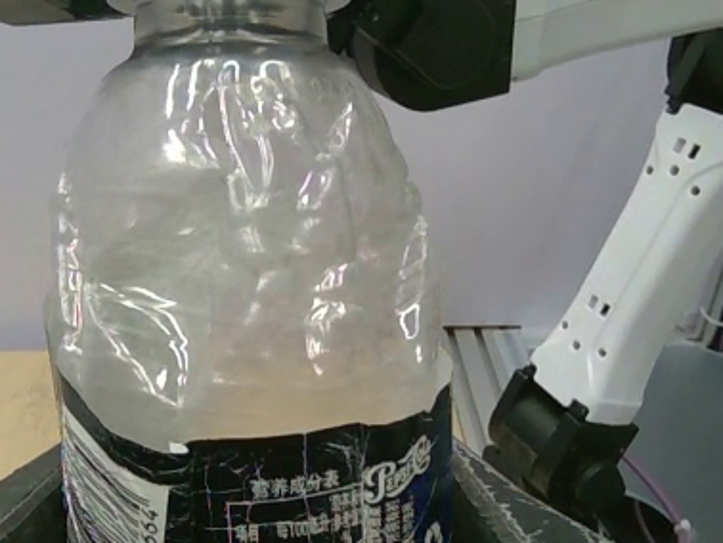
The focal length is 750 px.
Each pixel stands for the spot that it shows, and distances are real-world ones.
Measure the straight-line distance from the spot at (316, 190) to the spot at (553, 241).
72.4 centimetres.

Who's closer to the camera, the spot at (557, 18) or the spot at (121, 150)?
The spot at (121, 150).

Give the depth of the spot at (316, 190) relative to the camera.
9.0 centimetres.

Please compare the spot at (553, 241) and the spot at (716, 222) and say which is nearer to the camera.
The spot at (716, 222).

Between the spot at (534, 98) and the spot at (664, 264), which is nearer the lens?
The spot at (664, 264).

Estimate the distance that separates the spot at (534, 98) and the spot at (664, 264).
30.0 centimetres.

